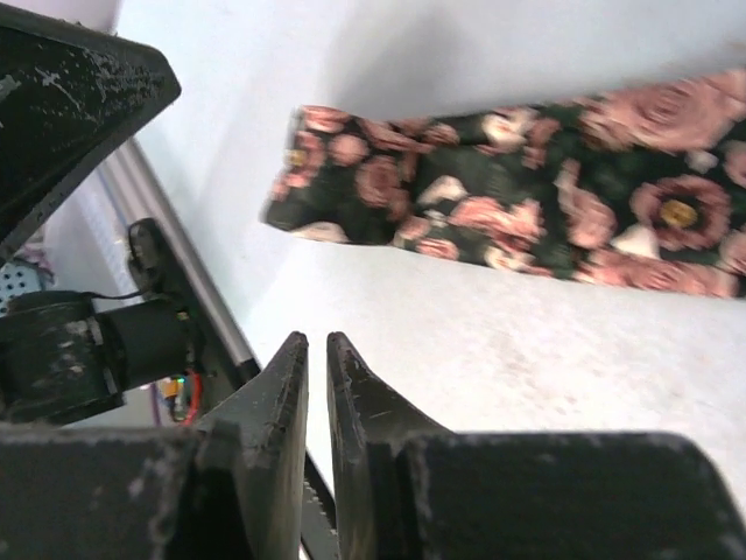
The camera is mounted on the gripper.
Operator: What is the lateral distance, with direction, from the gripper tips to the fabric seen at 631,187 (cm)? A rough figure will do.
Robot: 10 right
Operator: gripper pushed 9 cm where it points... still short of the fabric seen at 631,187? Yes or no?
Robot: no
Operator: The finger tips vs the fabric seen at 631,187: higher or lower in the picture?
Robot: lower
